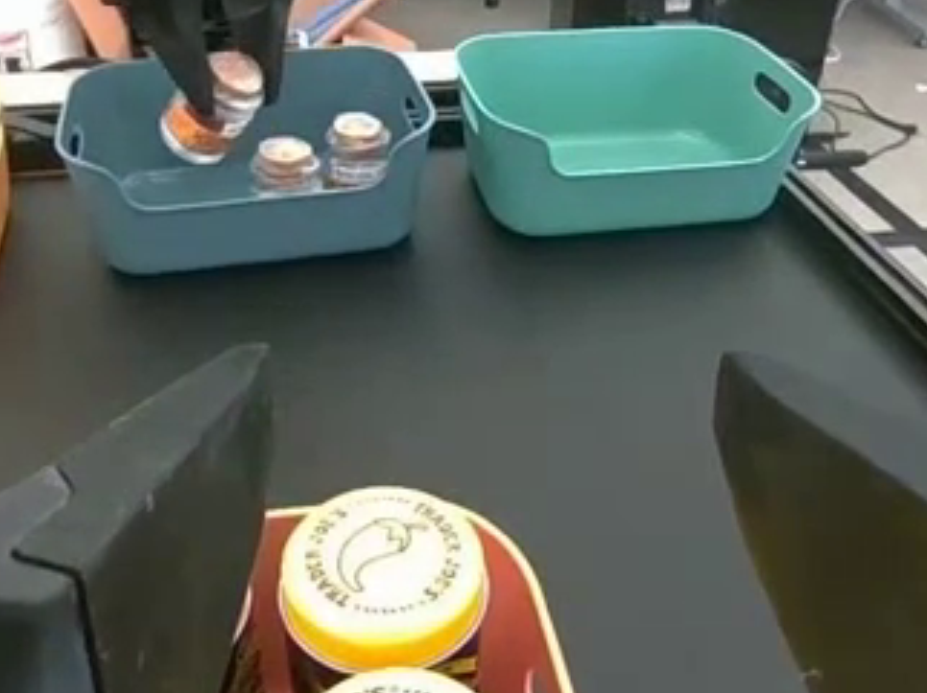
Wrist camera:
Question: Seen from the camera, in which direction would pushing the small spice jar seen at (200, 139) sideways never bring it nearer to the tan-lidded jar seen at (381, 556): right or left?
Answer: Left

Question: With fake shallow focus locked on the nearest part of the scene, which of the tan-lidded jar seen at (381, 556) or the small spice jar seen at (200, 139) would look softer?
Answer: The small spice jar

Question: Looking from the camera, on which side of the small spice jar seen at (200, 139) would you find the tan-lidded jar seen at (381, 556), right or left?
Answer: Right

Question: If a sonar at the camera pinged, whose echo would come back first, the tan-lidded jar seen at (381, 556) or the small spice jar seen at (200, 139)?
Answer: The tan-lidded jar

